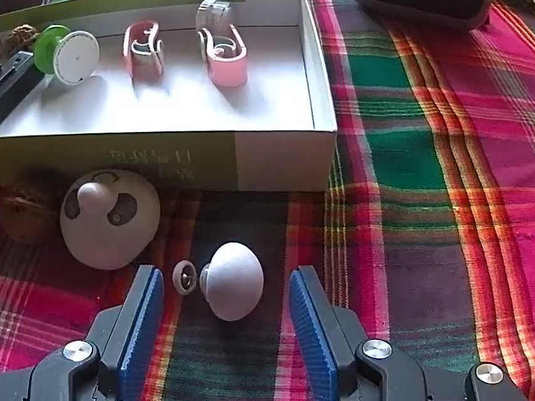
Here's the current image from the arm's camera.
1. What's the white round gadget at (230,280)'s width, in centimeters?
About 2.0 cm, judging by the image.
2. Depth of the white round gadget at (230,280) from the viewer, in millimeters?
Approximately 116 mm.
